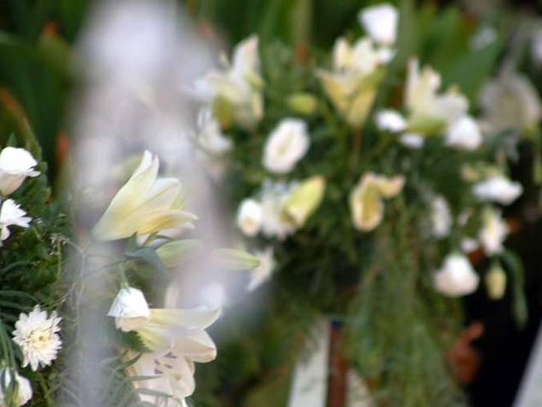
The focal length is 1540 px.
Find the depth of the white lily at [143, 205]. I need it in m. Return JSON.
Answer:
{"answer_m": 1.641}
